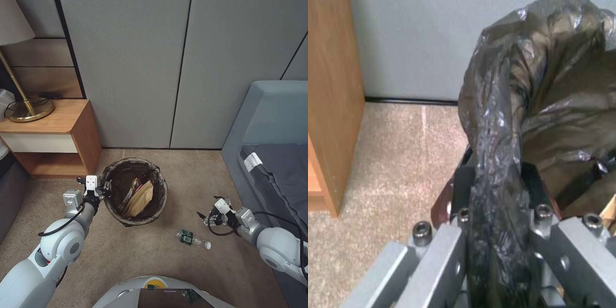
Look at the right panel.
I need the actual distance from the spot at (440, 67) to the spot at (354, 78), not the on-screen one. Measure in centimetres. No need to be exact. The distance is about 25 cm.
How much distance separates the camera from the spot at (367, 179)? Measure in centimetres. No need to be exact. 60 cm or so.
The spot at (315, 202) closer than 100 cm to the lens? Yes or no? Yes
